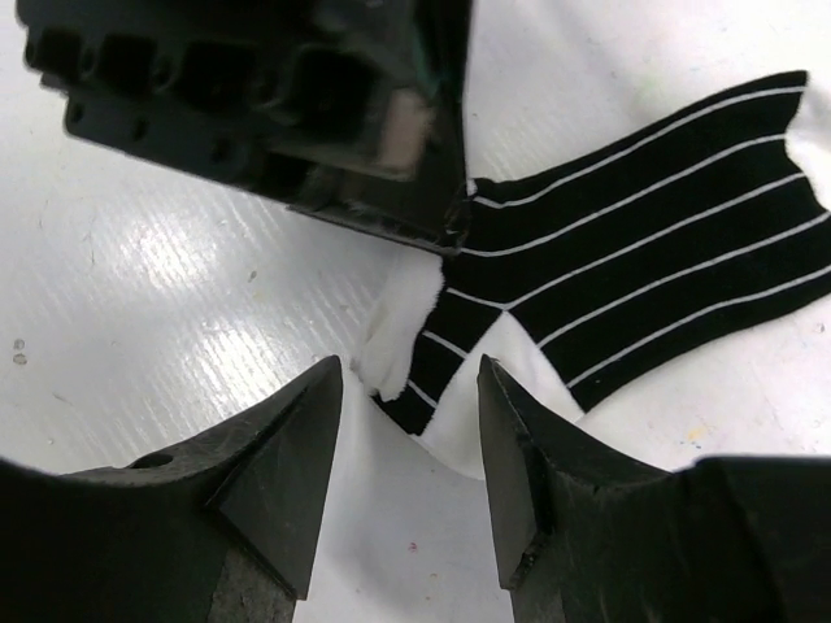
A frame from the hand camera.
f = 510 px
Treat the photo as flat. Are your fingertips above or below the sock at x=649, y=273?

below

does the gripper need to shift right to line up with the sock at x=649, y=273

yes

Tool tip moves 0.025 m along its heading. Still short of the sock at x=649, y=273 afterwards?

yes

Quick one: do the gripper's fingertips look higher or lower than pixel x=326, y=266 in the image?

lower

